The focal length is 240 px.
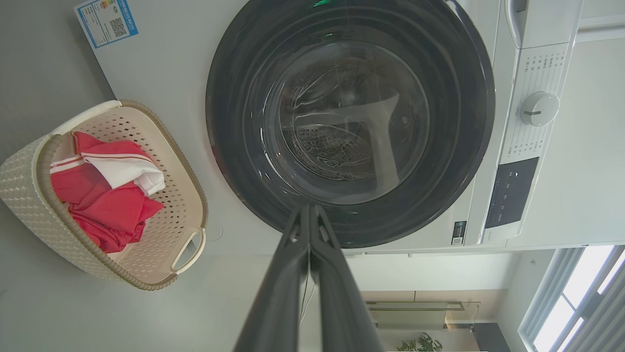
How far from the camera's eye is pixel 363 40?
0.364 metres

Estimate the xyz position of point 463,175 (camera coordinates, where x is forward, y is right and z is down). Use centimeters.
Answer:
(37.8, 24.3, -2.5)

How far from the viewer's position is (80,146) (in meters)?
0.357

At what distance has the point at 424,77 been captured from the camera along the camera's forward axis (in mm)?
364

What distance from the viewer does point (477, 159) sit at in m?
0.363

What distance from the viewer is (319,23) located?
0.343m

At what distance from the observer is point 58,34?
1.232ft

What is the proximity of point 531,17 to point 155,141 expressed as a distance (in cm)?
60.6

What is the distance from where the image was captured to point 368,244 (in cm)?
45.8

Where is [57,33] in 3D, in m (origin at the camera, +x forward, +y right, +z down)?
(0.376, -0.443, -0.275)

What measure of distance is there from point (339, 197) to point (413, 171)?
155mm

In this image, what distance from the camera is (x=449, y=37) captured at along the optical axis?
0.311 meters

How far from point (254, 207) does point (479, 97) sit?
405 millimetres

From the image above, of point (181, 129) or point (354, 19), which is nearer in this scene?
point (354, 19)

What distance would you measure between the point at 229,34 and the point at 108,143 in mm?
271

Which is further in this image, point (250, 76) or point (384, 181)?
point (384, 181)

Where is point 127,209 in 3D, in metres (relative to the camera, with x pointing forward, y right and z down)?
(0.397, -0.315, 0.032)

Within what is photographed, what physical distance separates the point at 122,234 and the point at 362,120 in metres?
0.466

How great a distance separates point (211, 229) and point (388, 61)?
19.46 inches

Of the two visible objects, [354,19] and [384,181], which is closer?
[354,19]

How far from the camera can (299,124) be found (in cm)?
46.8
